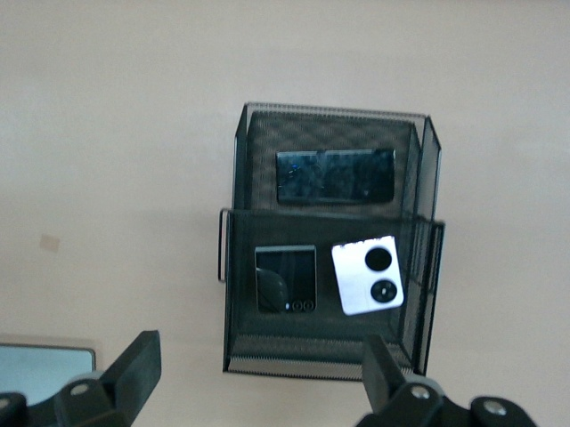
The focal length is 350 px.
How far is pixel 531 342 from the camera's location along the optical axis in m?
0.568

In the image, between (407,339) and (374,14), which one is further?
(374,14)

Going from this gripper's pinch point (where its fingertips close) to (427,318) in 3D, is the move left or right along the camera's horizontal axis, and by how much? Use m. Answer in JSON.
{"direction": "right", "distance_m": 0.181}

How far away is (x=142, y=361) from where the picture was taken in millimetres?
130

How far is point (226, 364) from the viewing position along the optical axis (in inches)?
16.53

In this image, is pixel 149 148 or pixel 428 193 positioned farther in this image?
pixel 149 148

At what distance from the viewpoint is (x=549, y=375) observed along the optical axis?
57.6cm

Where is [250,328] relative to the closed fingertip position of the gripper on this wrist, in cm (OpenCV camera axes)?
(-4.6, 11.8, 37.5)

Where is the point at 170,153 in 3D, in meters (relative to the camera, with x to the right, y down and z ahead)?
(-0.180, -0.095, 0.529)

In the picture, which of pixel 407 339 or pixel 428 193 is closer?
pixel 428 193

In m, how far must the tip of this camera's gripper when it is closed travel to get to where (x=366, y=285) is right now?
0.292

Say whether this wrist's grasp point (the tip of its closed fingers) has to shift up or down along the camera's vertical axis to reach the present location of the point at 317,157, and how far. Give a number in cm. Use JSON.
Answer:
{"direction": "up", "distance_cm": 14.8}

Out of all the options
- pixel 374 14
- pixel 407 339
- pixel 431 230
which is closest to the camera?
pixel 431 230

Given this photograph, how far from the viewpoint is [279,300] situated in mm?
413

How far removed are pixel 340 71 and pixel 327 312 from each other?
37.5 cm

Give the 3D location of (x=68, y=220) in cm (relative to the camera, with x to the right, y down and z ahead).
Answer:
(-34.8, 0.8, 54.4)

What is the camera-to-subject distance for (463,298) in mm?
558

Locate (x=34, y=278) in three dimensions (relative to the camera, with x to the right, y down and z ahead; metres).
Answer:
(-0.413, 0.105, 0.557)

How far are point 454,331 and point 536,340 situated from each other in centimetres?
13.9

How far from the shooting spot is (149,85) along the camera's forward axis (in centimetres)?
51.6

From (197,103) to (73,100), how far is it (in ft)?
0.621

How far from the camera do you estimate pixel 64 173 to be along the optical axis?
0.534 metres

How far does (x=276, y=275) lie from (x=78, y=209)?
13.89 inches

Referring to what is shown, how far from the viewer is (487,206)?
0.538 meters

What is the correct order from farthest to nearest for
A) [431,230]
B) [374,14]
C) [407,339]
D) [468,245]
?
[468,245] → [374,14] → [407,339] → [431,230]

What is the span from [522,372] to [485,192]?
0.315 metres

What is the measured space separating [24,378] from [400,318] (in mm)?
627
